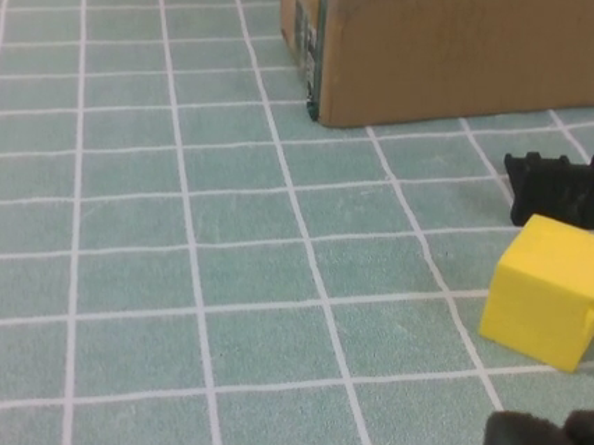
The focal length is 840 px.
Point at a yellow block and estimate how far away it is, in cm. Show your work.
Pixel: (555, 289)
Endpoints: (524, 355), (577, 227)
Size in the image = sqrt((577 - 524)**2 + (355 - 227)**2) = 139 px
Real size ~ 5.0 cm
Distance = focal length * real size / size in the image = 840 * 5.0 / 139 = 30.2 cm
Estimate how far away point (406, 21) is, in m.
0.403
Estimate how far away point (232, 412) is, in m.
0.299
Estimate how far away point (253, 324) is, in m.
0.333
